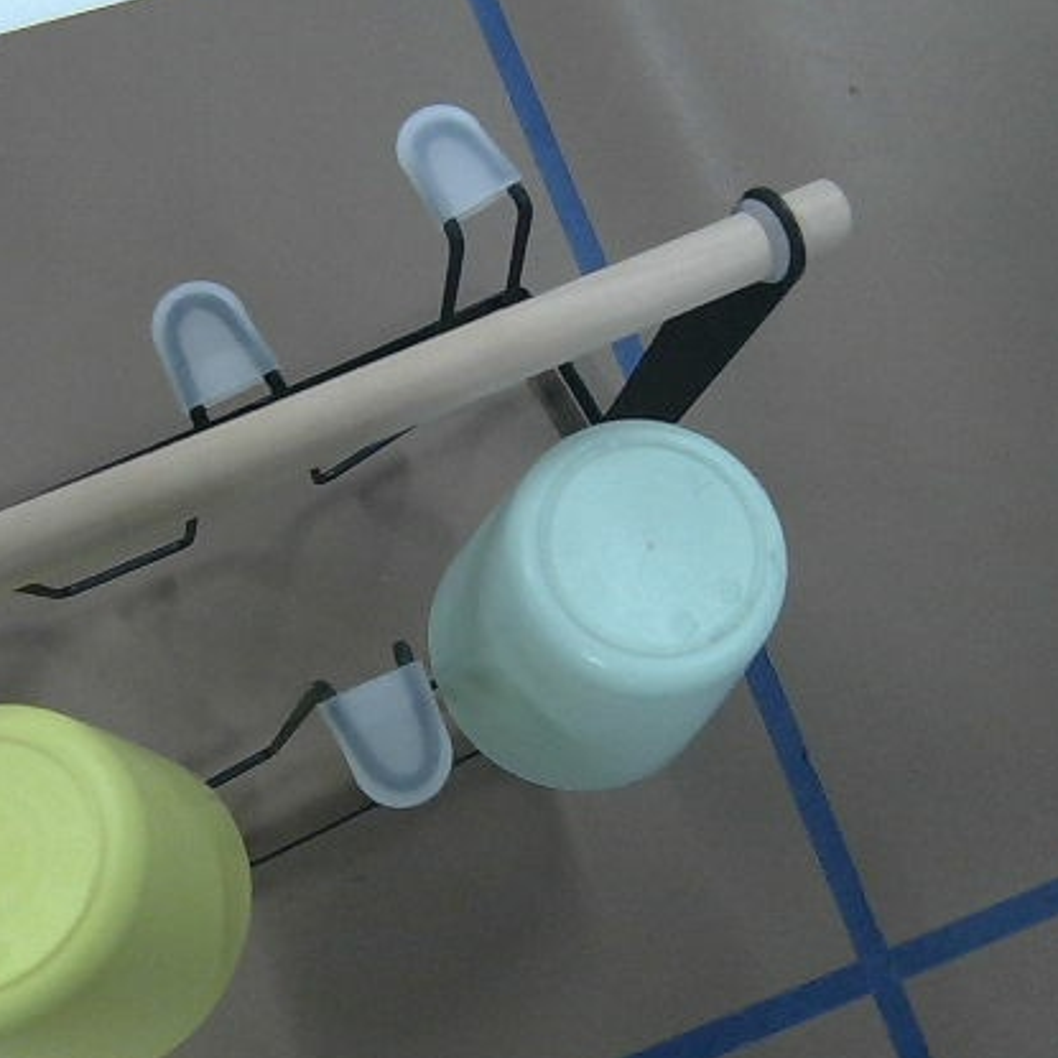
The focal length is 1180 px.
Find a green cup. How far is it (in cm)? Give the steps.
Location: (615, 608)
Edge pixels: (497, 513), (722, 701)
Size in the image = √((722 - 497)² + (701 - 513)²) = 293 px
Physical size ≈ 5.9 cm
Distance = focal length × physical size / size in the image = 1180 × 5.9 / 293 = 23.8 cm
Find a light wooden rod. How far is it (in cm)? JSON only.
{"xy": [235, 460], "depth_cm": 20.9}
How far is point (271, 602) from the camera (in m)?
0.380
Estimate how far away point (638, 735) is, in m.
0.251
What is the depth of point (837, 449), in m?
0.407
